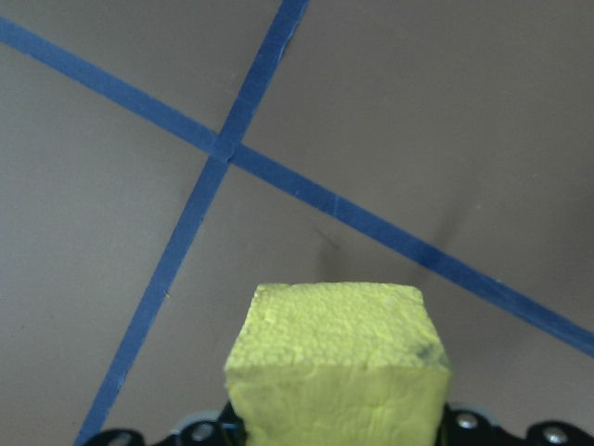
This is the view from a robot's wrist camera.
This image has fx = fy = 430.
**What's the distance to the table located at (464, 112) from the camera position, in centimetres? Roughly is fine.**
18

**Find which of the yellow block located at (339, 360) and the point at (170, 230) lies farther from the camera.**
point at (170, 230)

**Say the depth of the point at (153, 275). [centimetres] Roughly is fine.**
21

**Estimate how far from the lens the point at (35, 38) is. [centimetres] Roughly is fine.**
19

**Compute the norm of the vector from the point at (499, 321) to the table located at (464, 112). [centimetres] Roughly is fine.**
9

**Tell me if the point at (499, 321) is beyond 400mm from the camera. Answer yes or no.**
no

